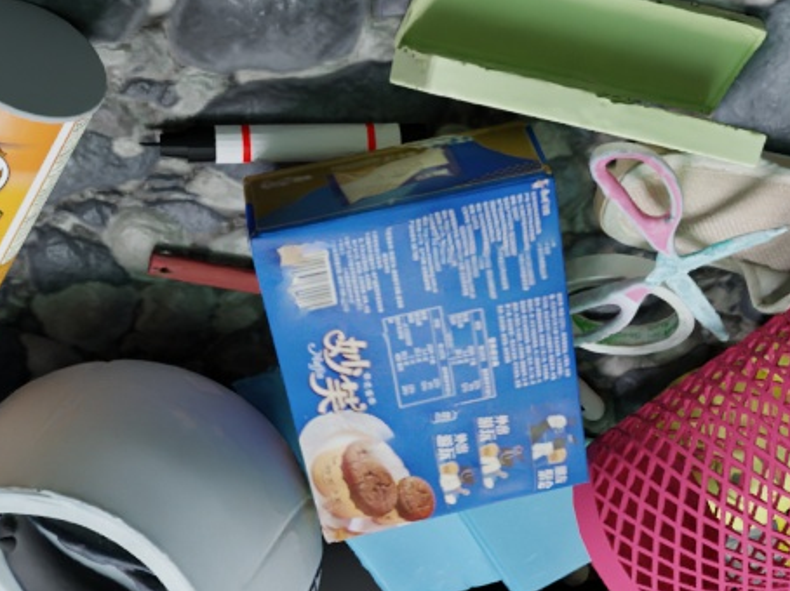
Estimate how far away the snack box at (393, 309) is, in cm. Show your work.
Opposite edges: (385, 149), (468, 509)
Real size: about 19.9 cm
Apparent size = sqrt((468 - 385)^2 + (509 - 149)^2) = 369 px
Focal length: about 1600 px
Depth = focal length * real size / apparent size = 1600 * 19.9 / 369 = 86.3 cm
